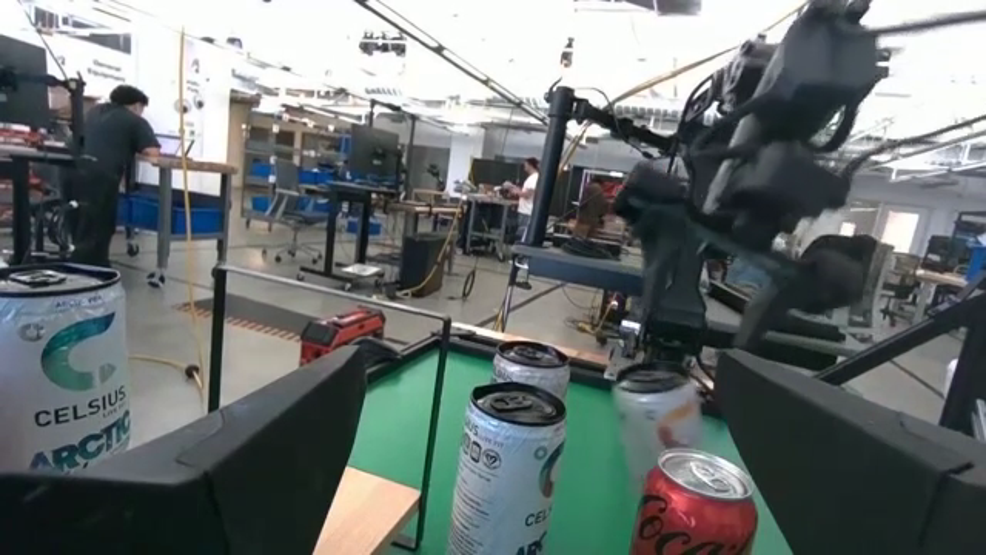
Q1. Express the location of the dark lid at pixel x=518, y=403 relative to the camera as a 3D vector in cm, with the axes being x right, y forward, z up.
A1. (1.2, 27.7, -6.7)

